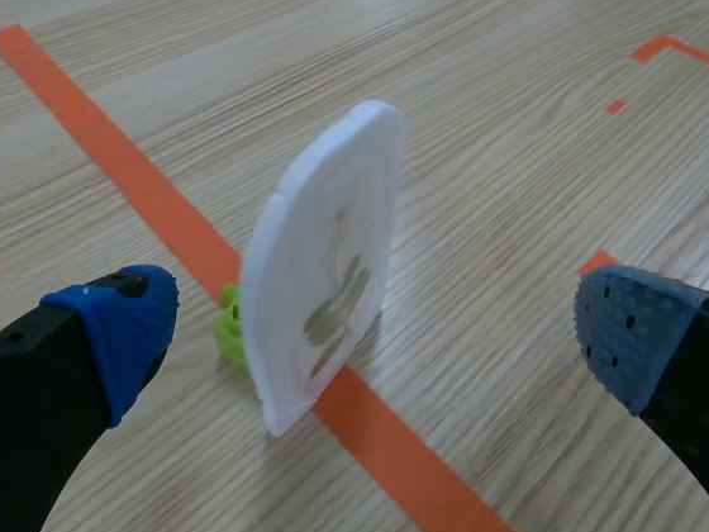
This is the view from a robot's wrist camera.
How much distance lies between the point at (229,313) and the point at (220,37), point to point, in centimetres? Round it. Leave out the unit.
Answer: 19
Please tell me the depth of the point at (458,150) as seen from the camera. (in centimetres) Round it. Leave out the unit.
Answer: 24
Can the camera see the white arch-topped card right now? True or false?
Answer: true
